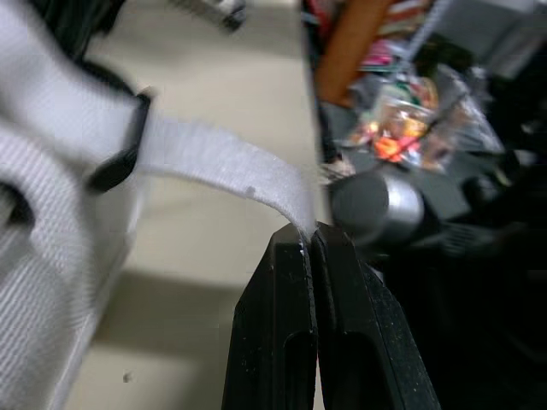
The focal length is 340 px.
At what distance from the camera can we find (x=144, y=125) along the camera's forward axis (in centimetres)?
7.1

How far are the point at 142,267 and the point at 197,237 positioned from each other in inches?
0.83

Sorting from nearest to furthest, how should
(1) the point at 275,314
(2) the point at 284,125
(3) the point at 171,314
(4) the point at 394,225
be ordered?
(1) the point at 275,314 → (3) the point at 171,314 → (2) the point at 284,125 → (4) the point at 394,225

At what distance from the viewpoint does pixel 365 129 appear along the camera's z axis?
1236 mm

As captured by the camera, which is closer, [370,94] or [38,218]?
[38,218]

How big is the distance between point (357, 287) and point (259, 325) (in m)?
0.021

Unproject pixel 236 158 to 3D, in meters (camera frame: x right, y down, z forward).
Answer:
(-0.009, -0.011, 0.083)

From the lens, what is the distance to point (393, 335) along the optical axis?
6.1 cm

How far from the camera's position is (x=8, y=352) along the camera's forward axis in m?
0.067

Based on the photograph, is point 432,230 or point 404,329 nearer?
point 404,329

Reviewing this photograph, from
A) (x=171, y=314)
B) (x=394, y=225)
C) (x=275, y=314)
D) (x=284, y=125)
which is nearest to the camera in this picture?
(x=275, y=314)

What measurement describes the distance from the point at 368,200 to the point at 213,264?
248mm

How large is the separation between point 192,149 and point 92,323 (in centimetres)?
5.6

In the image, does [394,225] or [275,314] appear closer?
[275,314]

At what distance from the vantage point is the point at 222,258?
11.5 centimetres

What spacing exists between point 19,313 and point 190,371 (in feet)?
0.151

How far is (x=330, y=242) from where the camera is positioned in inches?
3.09

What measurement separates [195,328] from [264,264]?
4.1 cm

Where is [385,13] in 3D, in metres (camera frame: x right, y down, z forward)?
(0.353, -0.611, 1.057)

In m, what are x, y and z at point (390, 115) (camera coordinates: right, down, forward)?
(0.438, -0.336, 1.262)

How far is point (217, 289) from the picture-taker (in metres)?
0.109

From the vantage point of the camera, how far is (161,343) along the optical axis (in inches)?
3.74

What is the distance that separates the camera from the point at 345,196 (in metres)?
0.351
